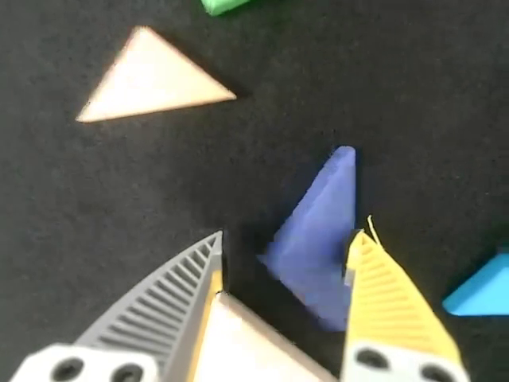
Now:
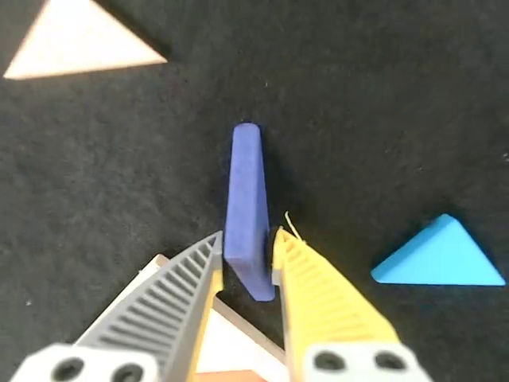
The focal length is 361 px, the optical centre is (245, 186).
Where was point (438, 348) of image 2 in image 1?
out of view
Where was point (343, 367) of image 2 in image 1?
on the gripper
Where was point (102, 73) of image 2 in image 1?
[173, 112]
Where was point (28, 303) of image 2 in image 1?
hidden
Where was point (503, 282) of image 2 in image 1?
out of view
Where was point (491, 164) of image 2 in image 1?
out of view
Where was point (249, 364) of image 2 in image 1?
out of view
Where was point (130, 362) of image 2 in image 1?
on the gripper
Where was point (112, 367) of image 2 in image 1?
on the gripper
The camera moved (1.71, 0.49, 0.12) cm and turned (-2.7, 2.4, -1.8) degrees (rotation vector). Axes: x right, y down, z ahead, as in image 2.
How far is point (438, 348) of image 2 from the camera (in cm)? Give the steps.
Same point in image 1: out of view, so can't triangulate
Estimated depth: about 13.4 cm
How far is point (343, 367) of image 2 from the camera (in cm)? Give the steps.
Same point in image 1: it moves with the camera, so can't triangulate
Estimated depth: about 7.2 cm
